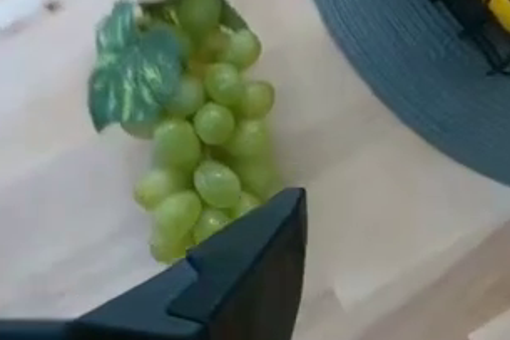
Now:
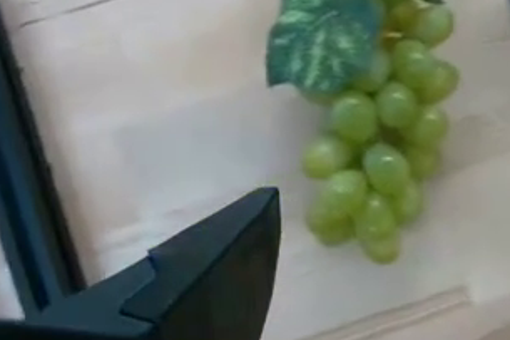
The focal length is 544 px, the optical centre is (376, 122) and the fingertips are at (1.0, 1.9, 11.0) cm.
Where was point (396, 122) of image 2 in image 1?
[215, 139]
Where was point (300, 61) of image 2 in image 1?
[115, 99]
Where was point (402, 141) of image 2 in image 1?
[227, 156]
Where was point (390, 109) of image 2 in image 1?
[207, 128]
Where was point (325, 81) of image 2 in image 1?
[139, 112]
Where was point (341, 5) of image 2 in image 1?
[142, 41]
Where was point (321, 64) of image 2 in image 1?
[133, 97]
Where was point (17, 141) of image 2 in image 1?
out of view
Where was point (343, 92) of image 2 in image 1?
[161, 121]
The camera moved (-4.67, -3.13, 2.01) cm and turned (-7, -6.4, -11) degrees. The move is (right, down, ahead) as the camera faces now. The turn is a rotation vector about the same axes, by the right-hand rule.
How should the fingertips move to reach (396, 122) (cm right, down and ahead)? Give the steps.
Match in image 1: (215, 139)
Lens distortion: small
Without the rotation = (215, 139) rotated by (7, 6.4, 11) degrees = (284, 48)
Shift in x = 284 − 396 = -112 px
Pixels from centre = 284 − 376 = -92 px
Depth = (focal length × move right − pixels from centre × move ahead) ÷ shift = (544 × (-4.67) − (-92) × 2.01) ÷ (-112) = (-2540.48 − (-184.92)) ÷ (-112) = -2355.56 ÷ (-112) = 21.0 cm
Right of the camera = (x − centre x) × depth ÷ focal length = (396 − 376) × 21.0 ÷ 544 = 0.8 cm
Down from the camera = (y − centre y) × depth ÷ focal length = (122 − 122) × 21.0 ÷ 544 = 0.0 cm
Offset = (right, down, depth) − fingertips = (0.8, 0.0, 21.0) − (1.0, 1.9, 11.0) = (-0.2, -1.9, 10.0) cm
Between the fingers? no
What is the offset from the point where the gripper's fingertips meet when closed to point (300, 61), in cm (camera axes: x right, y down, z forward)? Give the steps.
Match in image 1: (115, 99)
Lens distortion: small
Without the rotation = (115, 99) rotated by (7, 6.4, 11) degrees = (197, -8)
Shift in x = 197 − 300 = -103 px
Pixels from centre = 197 − 376 = -179 px
Depth = (focal length × move right − pixels from centre × move ahead) ÷ shift = (544 × (-4.67) − (-179) × 2.01) ÷ (-103) = (-2540.48 − (-359.79)) ÷ (-103) = -2180.69 ÷ (-103) = 21.2 cm
Right of the camera = (x − centre x) × depth ÷ focal length = (300 − 376) × 21.2 ÷ 544 = -3.0 cm
Down from the camera = (y − centre y) × depth ÷ focal length = (61 − 122) × 21.2 ÷ 544 = -2.4 cm
Offset = (right, down, depth) − fingertips = (-3.0, -2.4, 21.2) − (1.0, 1.9, 11.0) = (-4.0, -4.3, 10.2) cm
Between the fingers? no
